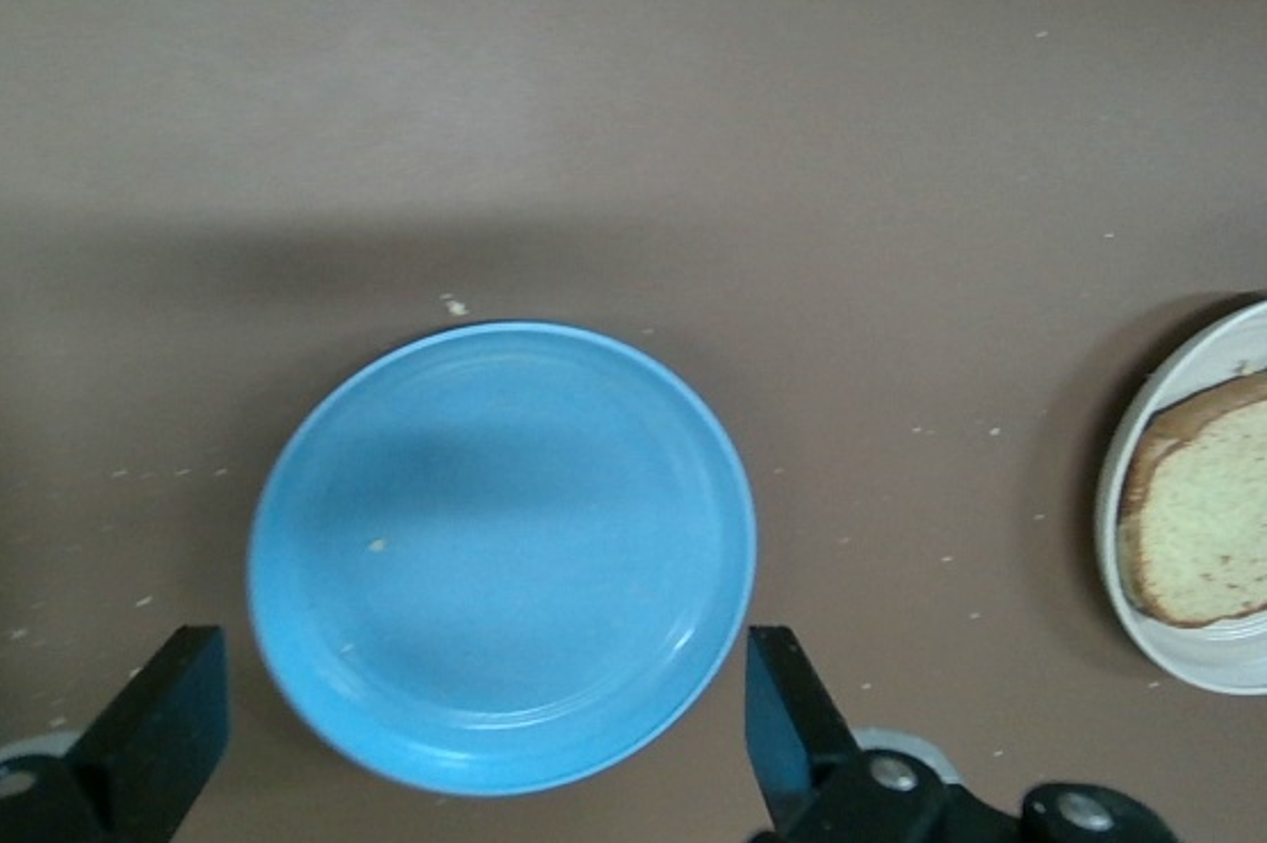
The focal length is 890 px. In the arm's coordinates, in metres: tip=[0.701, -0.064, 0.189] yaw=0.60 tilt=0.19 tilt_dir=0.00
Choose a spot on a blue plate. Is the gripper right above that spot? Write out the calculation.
Blue plate: pixel (504, 541)
Where the gripper would land: (445, 381)
Gap right in the picture ~ 0.022 m
Gap up in the picture ~ -0.071 m
Picture right, in the arm's axes = (cos(yaw), sin(yaw)) = (cos(0.60), sin(0.60)) = (0.825, 0.565)
Picture up, in the arm's axes = (-sin(yaw), cos(yaw)) = (-0.565, 0.825)
Move = gap right * picture right + gap up * picture up = 0.022 * (0.825, 0.565) + (-0.071) * (-0.565, 0.825) = (0.058, -0.046) m
Target = tip + move = (0.701, -0.064) + (0.058, -0.046) = (0.759, -0.110) m
Length of the move = sqrt(0.058**2 + (-0.046)**2) = 0.074 m
Lined up (within 0.02 m)? 0.074 >= 0.02, so no
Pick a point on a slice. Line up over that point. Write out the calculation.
Slice: pixel (1192, 504)
Where the gripper would land: (445, 381)
Gap right in the picture ~ 0.334 m
Gap up in the picture ~ -0.076 m
Picture right, in the arm's axes = (cos(yaw), sin(yaw)) = (cos(0.60), sin(0.60)) = (0.825, 0.565)
Picture up, in the arm's axes = (-sin(yaw), cos(yaw)) = (-0.565, 0.825)
Move = gap right * picture right + gap up * picture up = 0.334 * (0.825, 0.565) + (-0.076) * (-0.565, 0.825) = (0.318, 0.126) m
Target = tip + move = (0.701, -0.064) + (0.318, 0.126) = (1.019, 0.062) m
Length of the move = sqrt(0.318**2 + 0.126**2) = 0.342 m
Lined up to begin with (within 0.02 m)? 0.342 >= 0.02, so no
